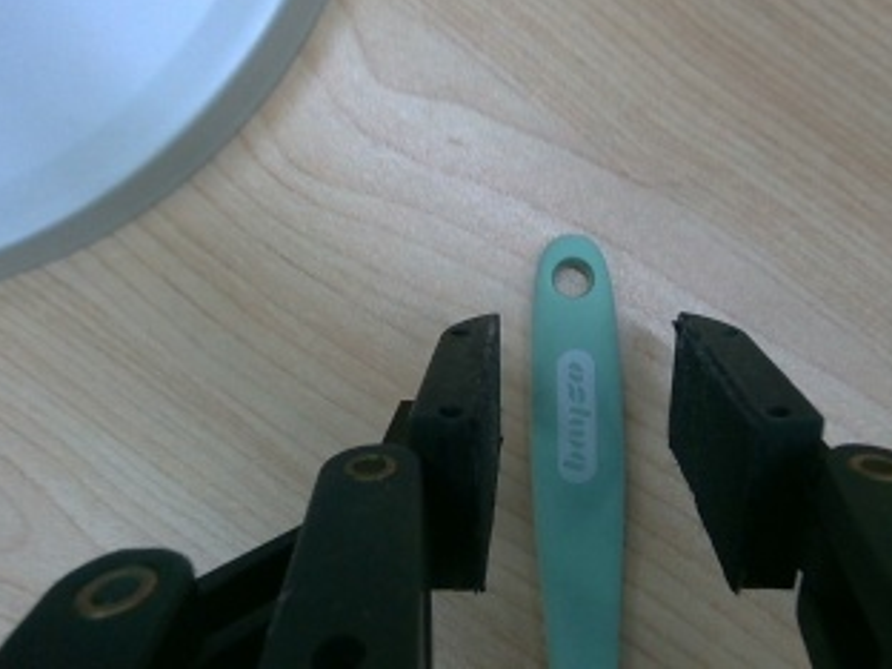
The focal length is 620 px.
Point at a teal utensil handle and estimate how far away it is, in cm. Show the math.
Location: (578, 413)
Edge pixels: (530, 451), (624, 451)
Apparent size = 624 − 530 = 94 px
Actual size ≈ 1.8 cm
Distance from the camera = focal length × actual size / apparent size = 620 × 1.8 / 94 = 11.9 cm
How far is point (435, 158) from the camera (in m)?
0.128
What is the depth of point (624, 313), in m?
0.126
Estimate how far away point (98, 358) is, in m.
0.128
